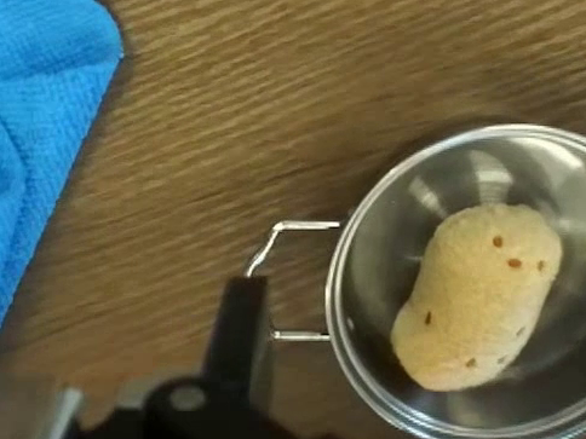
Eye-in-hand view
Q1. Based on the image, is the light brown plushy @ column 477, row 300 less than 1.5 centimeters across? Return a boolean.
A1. False

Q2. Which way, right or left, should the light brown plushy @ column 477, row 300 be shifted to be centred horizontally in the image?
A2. Left

